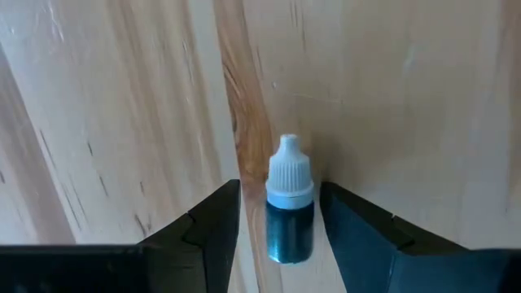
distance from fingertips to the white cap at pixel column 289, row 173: 18 mm.
